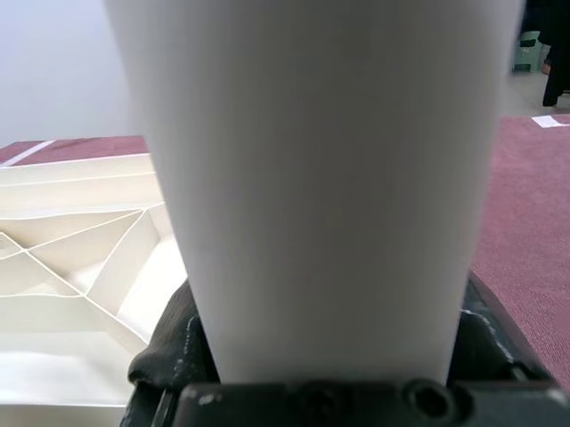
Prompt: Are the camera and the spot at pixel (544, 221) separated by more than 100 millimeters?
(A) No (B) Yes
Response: B

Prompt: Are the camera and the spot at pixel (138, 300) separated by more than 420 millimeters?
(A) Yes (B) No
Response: B

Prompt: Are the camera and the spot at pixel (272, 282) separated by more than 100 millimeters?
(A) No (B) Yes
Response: A

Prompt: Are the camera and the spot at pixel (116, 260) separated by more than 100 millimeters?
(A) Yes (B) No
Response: A

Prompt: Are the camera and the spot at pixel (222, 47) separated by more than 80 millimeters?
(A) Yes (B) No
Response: B

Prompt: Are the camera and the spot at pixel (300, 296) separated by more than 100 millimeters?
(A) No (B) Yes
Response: A

